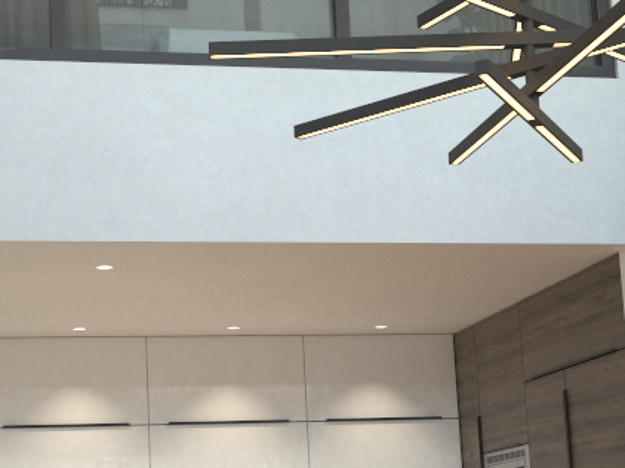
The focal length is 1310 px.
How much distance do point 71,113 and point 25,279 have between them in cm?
84

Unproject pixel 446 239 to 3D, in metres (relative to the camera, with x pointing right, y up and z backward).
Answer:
(0.52, -0.02, -5.22)

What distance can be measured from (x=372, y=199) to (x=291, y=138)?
1.30 feet

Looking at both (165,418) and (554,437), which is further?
(165,418)

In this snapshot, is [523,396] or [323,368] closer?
[523,396]

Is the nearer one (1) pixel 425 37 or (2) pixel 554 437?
(1) pixel 425 37

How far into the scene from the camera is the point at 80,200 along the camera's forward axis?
16.1 feet

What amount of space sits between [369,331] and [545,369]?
1.23 meters

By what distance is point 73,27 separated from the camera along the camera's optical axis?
5107 millimetres

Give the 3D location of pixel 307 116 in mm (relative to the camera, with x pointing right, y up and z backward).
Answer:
(-23, 457, -5203)

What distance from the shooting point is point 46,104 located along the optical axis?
495 cm

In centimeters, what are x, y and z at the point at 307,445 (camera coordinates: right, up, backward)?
(-3, -113, -700)

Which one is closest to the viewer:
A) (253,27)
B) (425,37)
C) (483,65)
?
(483,65)

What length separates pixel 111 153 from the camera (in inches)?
196

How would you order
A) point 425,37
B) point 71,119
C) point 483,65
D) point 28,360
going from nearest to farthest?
1. point 483,65
2. point 425,37
3. point 71,119
4. point 28,360

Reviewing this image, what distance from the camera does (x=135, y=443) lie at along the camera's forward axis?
6.78m

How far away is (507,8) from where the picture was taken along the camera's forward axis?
2.49m

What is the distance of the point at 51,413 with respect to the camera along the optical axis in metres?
6.71

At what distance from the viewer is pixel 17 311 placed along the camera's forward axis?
6.10 m

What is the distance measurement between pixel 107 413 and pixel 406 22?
105 inches

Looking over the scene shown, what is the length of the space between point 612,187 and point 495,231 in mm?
551

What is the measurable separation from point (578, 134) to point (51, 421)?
10.0 feet

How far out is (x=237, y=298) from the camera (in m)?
6.07
